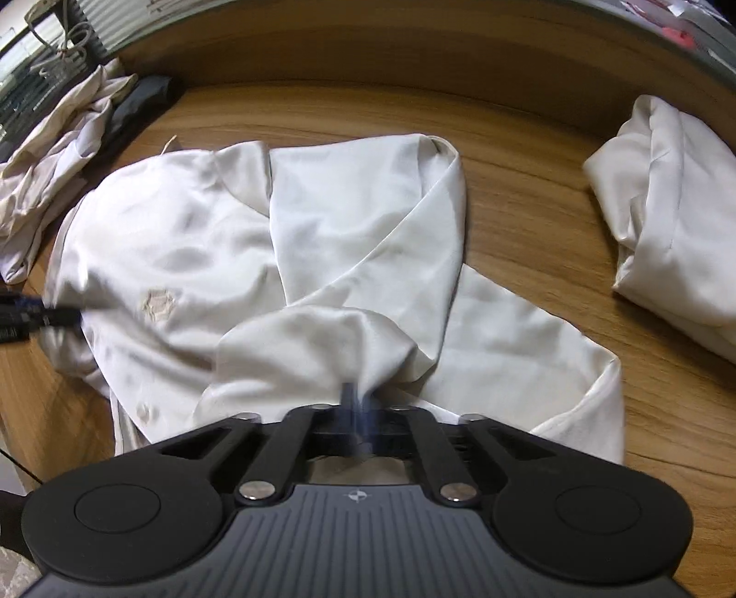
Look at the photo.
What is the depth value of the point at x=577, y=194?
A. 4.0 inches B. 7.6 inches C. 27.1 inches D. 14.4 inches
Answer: B
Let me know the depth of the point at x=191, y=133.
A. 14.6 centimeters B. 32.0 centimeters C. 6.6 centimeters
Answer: B
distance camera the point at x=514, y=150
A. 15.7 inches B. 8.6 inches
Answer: B
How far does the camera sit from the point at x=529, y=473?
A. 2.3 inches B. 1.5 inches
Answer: A
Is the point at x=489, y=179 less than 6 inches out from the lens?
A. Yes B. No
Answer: B
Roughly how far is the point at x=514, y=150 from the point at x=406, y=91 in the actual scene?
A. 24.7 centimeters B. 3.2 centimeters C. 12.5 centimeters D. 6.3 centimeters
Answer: C
